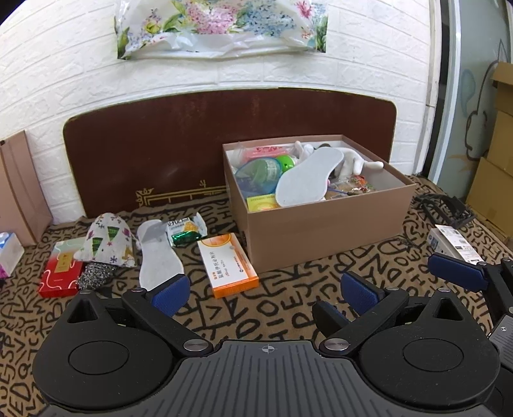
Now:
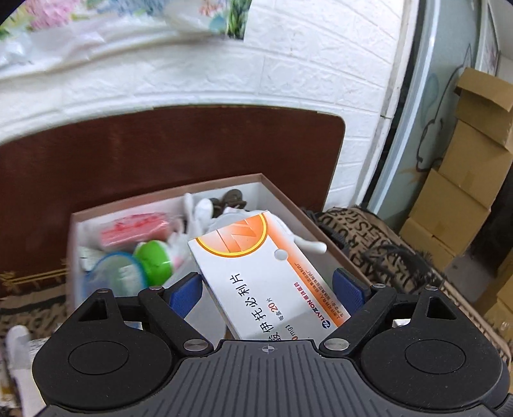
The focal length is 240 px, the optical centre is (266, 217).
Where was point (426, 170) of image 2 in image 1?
[477, 159]
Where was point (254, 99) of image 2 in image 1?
[334, 89]
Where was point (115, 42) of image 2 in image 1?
[253, 49]
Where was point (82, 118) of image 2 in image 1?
[235, 88]
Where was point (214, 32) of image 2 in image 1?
[309, 48]
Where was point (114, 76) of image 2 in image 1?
[251, 68]
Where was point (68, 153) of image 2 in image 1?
[224, 107]
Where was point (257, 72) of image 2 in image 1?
[334, 73]
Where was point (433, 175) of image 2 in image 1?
[482, 163]
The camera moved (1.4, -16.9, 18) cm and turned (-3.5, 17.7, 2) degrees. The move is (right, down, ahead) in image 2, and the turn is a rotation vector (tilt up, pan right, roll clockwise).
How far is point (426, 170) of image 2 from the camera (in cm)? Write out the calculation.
Match in image 1: (477, 159)
Lens distortion: too large to triangulate
Estimated depth ≈ 95.2 cm
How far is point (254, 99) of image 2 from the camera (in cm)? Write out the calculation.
Match in image 1: (334, 89)
Lens distortion: too large to triangulate
Estimated depth ≈ 34.7 cm
